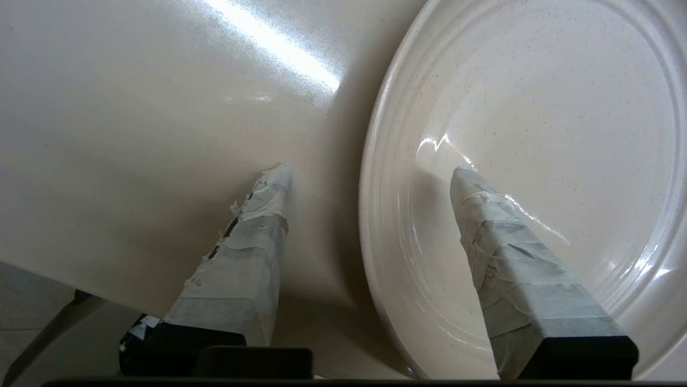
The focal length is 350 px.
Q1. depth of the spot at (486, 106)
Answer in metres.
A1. 0.119

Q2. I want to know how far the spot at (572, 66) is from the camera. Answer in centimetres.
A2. 12.3

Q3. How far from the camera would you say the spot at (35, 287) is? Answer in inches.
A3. 35.0

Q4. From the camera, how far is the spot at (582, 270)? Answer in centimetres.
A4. 14.4

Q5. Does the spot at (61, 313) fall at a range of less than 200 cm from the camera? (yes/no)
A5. yes

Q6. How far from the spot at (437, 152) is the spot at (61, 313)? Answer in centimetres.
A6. 91.0

